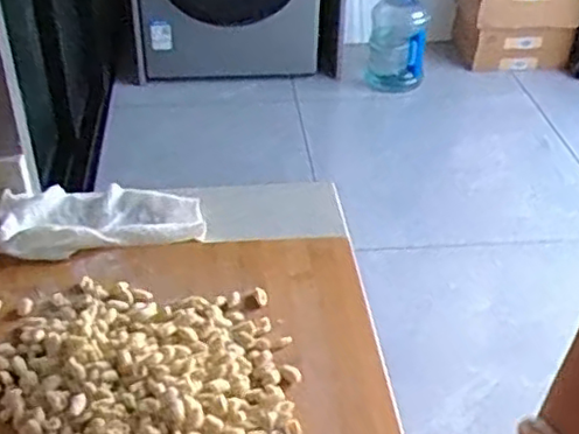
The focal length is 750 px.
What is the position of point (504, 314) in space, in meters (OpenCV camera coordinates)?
(0.516, 0.233, 1.808)

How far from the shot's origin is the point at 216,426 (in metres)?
0.52

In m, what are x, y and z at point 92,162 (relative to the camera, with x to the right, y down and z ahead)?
(-0.567, -0.157, 2.149)

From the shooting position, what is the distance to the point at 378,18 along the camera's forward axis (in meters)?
2.60

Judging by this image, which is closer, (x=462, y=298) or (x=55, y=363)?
(x=55, y=363)

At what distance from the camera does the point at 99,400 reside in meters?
0.53

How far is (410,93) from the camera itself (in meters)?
2.69

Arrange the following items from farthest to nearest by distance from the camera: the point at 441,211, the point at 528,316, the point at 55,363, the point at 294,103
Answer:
1. the point at 294,103
2. the point at 441,211
3. the point at 528,316
4. the point at 55,363

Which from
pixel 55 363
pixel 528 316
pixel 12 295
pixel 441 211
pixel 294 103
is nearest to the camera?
pixel 55 363

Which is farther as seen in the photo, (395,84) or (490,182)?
(395,84)

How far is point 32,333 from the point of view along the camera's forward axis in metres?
0.60

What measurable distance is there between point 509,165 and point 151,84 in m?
1.22

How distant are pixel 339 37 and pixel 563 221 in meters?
1.11

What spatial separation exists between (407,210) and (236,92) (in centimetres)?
75.5

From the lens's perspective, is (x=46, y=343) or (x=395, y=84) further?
(x=395, y=84)

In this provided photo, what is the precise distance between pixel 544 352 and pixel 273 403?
1.28m

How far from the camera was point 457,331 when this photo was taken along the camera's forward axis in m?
1.78

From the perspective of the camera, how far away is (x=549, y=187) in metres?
2.40

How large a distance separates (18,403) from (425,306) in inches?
56.68

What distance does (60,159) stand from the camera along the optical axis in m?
2.09

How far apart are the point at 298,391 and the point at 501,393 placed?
1.16m

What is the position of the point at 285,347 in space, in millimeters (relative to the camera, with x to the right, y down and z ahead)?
(-3, 105, 605)

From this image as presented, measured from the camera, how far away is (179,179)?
7.960 feet
